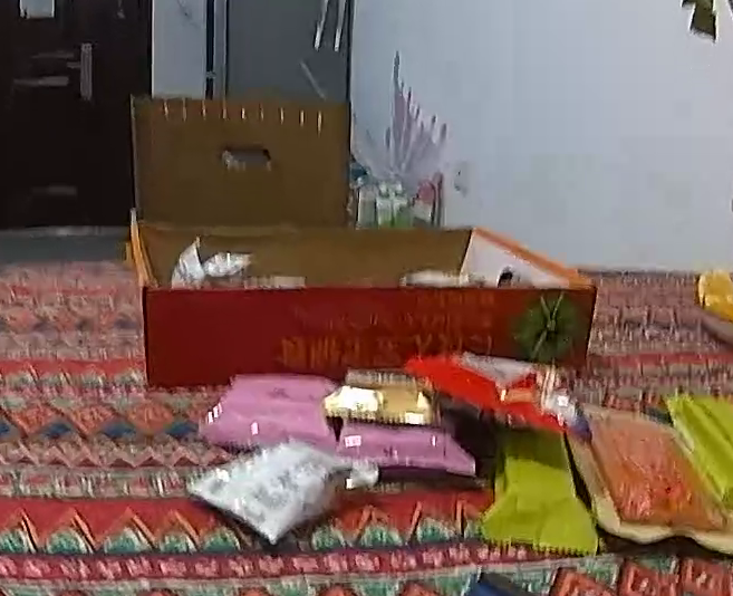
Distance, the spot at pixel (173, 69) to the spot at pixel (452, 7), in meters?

2.94 m

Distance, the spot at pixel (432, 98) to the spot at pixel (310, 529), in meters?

2.22 m

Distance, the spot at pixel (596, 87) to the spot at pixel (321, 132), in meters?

0.56 m

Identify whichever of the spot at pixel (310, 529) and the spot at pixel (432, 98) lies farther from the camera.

The spot at pixel (432, 98)

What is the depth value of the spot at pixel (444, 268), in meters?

0.81 m

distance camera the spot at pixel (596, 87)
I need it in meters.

1.59 m

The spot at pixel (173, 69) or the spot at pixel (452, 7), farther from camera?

The spot at pixel (173, 69)

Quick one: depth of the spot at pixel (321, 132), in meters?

1.51 m

